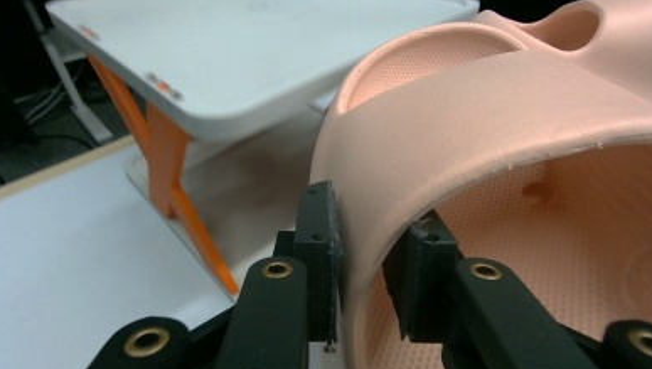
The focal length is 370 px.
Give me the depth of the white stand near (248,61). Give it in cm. 20.4cm
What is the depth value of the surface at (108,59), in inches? 8.4in
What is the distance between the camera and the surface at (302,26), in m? 0.246m
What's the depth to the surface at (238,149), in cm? 41.8cm
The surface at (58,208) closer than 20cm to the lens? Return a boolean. False
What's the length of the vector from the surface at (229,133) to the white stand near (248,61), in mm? 61mm
